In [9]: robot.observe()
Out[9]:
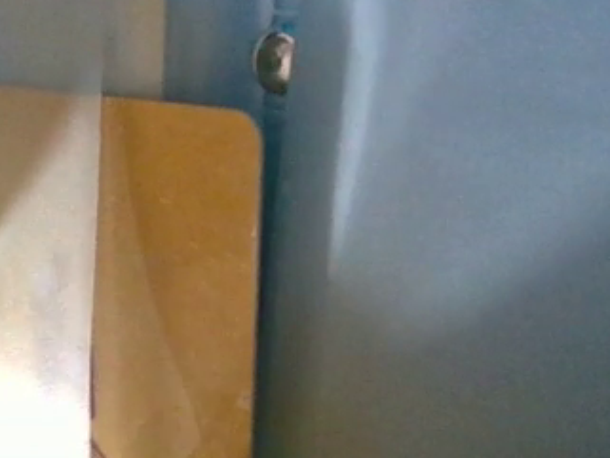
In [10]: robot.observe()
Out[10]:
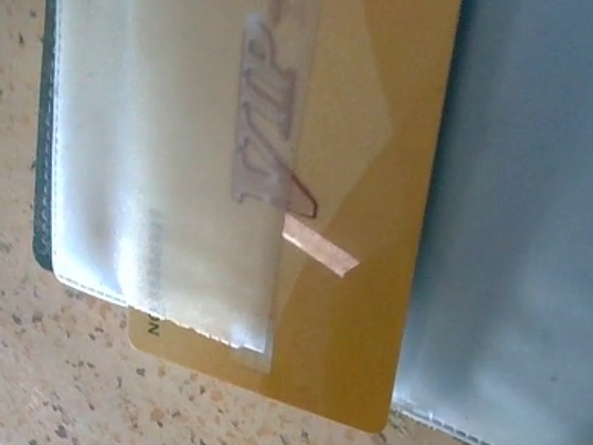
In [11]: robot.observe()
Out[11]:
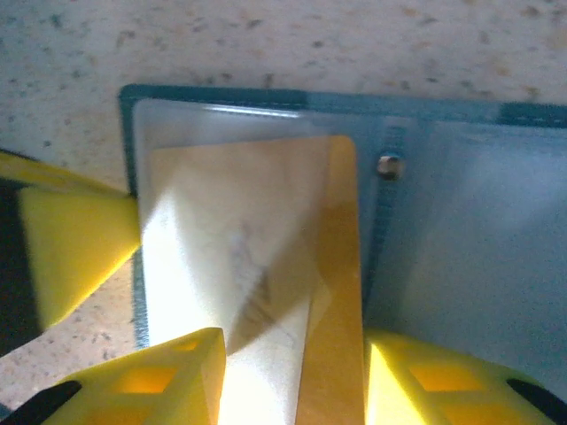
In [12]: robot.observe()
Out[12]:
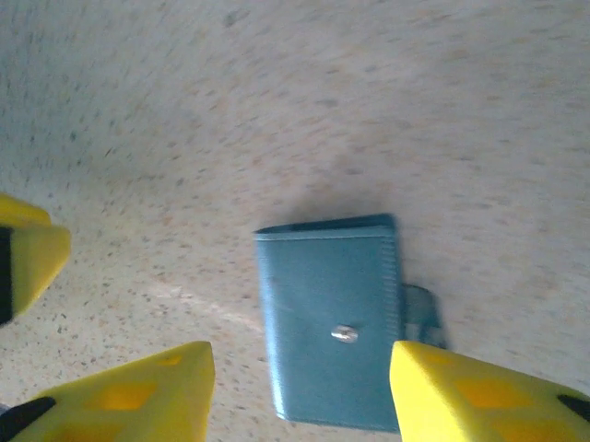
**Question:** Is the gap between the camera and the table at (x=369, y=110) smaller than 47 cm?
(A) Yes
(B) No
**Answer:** A

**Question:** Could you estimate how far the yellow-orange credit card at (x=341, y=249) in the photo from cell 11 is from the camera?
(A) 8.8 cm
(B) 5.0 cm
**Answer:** A

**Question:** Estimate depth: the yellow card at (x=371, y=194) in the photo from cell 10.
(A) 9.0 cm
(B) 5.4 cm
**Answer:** A

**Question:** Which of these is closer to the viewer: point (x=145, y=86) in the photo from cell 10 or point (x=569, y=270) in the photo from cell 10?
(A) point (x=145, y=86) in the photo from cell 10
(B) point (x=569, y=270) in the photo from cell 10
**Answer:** B

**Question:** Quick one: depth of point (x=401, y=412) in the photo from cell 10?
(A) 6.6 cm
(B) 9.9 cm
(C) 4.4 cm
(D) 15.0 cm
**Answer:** B

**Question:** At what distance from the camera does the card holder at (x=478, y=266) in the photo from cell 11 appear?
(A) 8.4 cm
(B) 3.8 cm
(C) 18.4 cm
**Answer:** A

